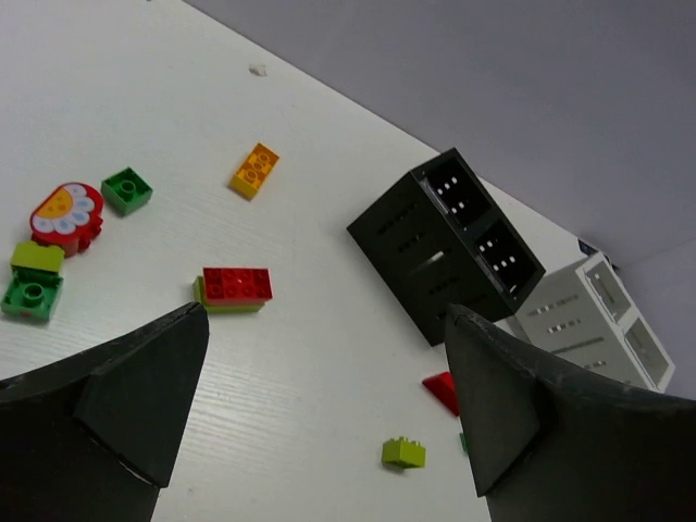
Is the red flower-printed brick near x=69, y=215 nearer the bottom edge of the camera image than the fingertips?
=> No.
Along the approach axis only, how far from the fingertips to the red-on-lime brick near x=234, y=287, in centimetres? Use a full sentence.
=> In the gripper's forward direction, the gap from the tips to the red-on-lime brick near x=234, y=287 measures 15.0 cm.
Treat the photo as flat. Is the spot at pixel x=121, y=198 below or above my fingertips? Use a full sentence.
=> In the photo, the spot at pixel x=121, y=198 is above the fingertips.
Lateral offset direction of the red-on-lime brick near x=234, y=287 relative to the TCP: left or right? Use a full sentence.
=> The red-on-lime brick near x=234, y=287 lies to the gripper's left.
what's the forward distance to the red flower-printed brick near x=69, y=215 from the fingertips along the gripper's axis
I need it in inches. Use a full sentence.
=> Along the tool axis, the red flower-printed brick near x=69, y=215 sits beyond the tool tip by 6.7 in.
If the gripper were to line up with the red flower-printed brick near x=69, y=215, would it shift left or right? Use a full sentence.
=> The red flower-printed brick near x=69, y=215 is positioned to the gripper's left.
